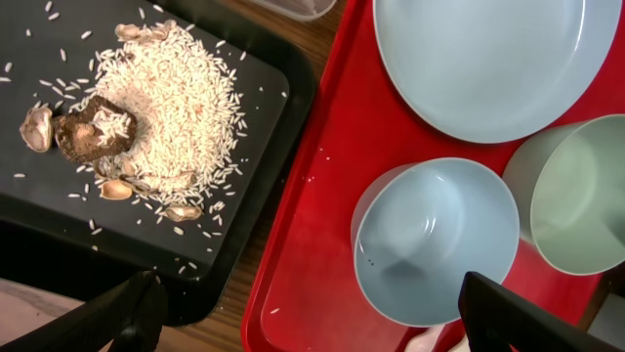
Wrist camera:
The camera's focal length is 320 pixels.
[INFO] fingertips to the black tray at (59, 225) along approach axis: 4.0 inches.
[INFO] the black tray at (59, 225) side relative to gripper (left/right): Left.
